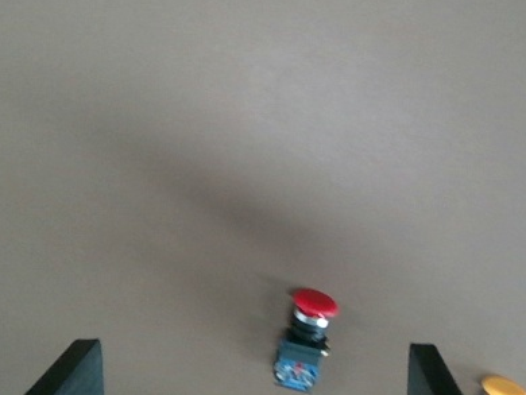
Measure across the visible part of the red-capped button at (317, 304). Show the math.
Real size ~ 4.0 cm
Endpoints: (293, 295), (338, 313)
Size in the image = sqrt((338 - 293)**2 + (313 - 295)**2) = 48 px
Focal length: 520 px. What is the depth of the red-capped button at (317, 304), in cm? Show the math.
Depth = focal length * real size / size in the image = 520 * 4.0 / 48 = 43.3 cm
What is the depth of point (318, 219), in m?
0.447
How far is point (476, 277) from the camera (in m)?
0.454
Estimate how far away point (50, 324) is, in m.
0.450
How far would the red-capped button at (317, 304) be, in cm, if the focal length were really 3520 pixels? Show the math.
Depth = focal length * real size / size in the image = 3520 * 4.0 / 48 = 293.3 cm
